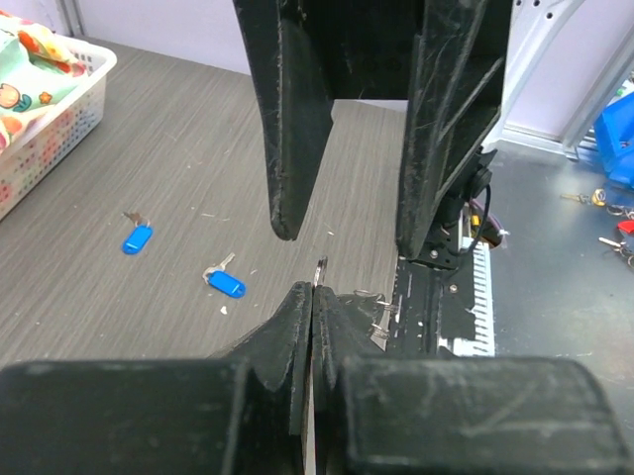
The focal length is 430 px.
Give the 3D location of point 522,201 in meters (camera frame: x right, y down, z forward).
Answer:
(0.334, -0.059, 0.694)

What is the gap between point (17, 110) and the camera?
517 mm

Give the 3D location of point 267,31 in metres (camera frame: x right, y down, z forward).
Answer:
(-0.016, -0.068, 0.140)

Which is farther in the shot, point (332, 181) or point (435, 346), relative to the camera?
point (332, 181)

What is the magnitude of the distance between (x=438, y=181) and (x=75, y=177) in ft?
1.982

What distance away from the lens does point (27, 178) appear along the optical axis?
0.547 m

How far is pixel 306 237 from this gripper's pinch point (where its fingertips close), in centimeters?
43.8

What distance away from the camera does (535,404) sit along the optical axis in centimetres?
3.2

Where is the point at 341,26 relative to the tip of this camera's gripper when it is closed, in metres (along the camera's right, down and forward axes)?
(0.012, -0.100, 0.015)

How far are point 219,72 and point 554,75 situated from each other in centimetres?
61.9

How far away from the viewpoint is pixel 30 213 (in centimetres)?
55.2

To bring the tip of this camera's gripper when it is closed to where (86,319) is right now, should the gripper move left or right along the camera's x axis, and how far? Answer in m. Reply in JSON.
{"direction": "left", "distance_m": 0.251}

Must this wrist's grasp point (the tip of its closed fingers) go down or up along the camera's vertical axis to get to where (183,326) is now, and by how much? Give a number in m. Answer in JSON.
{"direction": "down", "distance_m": 0.080}

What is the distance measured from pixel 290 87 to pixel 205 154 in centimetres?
56.0

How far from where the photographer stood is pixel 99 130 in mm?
680

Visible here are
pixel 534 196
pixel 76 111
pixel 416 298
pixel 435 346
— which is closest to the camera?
pixel 435 346

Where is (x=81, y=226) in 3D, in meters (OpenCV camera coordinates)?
(-0.304, -0.015, 0.550)

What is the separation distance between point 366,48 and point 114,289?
1.430ft

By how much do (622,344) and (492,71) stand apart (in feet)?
1.752

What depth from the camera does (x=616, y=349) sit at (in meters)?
0.525

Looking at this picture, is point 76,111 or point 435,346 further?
point 76,111

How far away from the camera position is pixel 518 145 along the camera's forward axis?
800 mm

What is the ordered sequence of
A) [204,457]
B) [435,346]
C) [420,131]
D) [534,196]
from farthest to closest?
[534,196] > [435,346] > [420,131] > [204,457]

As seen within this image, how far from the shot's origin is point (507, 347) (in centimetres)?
50.9

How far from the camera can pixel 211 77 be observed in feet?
2.700

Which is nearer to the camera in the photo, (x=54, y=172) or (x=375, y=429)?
(x=375, y=429)

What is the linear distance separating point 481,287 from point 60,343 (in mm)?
504
